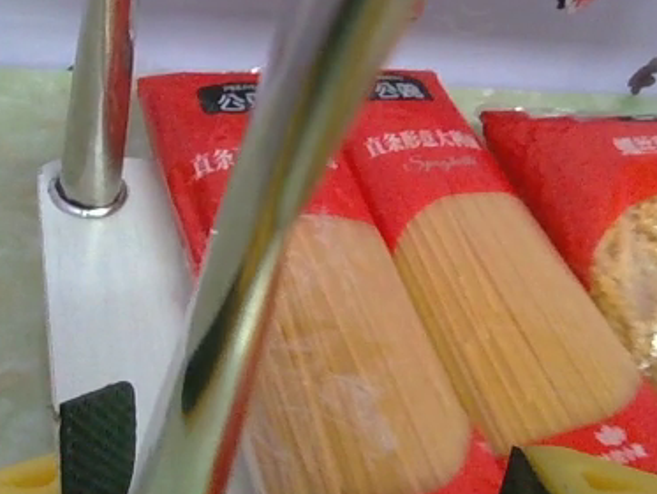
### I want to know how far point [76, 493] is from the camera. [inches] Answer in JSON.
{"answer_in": 3.1}

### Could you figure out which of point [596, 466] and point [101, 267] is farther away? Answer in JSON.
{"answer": "point [101, 267]"}

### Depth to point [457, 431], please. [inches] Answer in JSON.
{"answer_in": 9.1}

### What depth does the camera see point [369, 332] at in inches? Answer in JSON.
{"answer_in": 9.4}

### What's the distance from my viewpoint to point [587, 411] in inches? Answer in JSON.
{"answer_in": 9.9}

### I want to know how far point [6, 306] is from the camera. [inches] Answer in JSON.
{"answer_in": 12.3}

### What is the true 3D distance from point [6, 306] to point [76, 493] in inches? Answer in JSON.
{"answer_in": 10.4}

